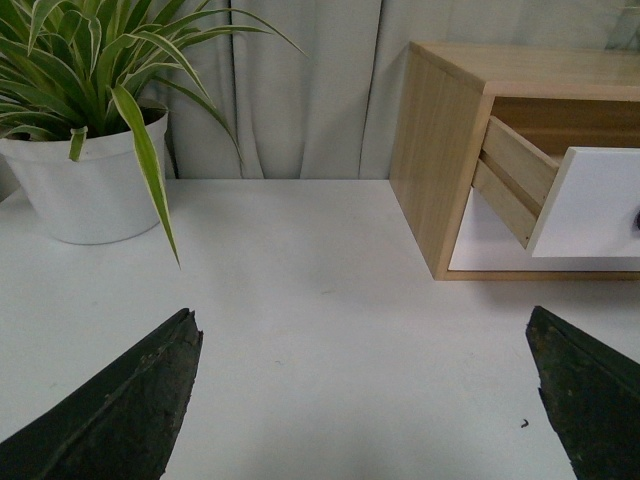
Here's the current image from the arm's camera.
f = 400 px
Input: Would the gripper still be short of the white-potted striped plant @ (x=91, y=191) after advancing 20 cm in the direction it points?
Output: Yes.
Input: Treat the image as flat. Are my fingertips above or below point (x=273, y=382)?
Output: Above.
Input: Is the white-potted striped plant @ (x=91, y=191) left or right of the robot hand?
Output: Left.
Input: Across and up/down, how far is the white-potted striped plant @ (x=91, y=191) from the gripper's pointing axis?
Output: Left: 25.4 cm; down: 9.5 cm.
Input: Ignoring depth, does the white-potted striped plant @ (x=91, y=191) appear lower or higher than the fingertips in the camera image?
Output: Higher.
